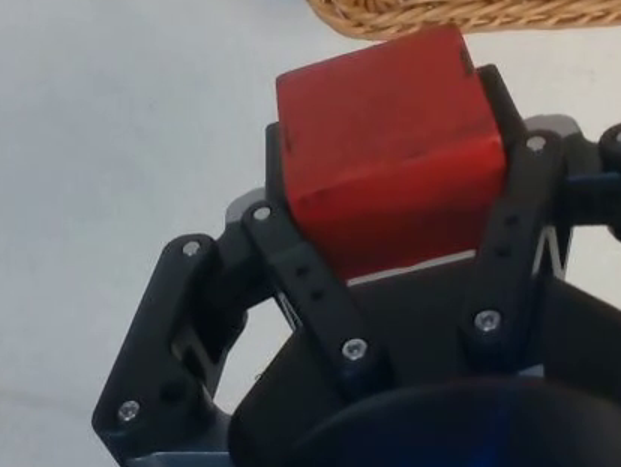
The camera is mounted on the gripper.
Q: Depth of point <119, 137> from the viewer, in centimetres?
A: 50.4
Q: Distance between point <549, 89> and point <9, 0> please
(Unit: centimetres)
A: 27.9
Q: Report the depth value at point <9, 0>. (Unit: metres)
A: 0.446
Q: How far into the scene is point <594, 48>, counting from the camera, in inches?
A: 18.7
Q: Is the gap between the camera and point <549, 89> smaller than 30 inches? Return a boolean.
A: True
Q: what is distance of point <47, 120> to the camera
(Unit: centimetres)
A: 49.5
